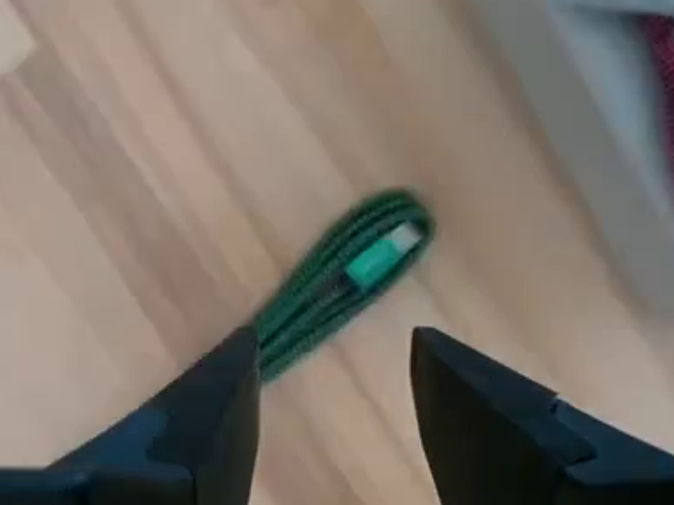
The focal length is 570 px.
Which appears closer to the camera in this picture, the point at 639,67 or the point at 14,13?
the point at 14,13

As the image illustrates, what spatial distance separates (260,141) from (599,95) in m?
0.12

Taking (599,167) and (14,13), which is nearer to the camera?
(14,13)

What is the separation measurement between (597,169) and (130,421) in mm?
186

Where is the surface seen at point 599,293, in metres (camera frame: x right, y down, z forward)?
(0.093, 0.015, 0.210)

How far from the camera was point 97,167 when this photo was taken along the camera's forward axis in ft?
0.62

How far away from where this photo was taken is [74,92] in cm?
18.4

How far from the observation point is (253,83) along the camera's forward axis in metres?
0.19

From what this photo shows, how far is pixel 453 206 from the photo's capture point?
201 mm

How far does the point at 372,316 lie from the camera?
203mm

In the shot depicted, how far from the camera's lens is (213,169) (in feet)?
0.63

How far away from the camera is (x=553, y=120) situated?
200mm

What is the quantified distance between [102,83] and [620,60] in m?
0.17

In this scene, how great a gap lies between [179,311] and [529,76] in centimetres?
14.5

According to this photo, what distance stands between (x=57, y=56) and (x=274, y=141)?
0.257 ft

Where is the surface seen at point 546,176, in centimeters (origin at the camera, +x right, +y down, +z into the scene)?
(7.2, -2.6, 20.2)

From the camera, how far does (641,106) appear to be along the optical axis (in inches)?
7.93

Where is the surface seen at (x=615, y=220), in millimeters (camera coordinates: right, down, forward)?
(96, -11, 206)

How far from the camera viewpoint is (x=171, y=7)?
184mm

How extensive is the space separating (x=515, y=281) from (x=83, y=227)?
0.15 meters
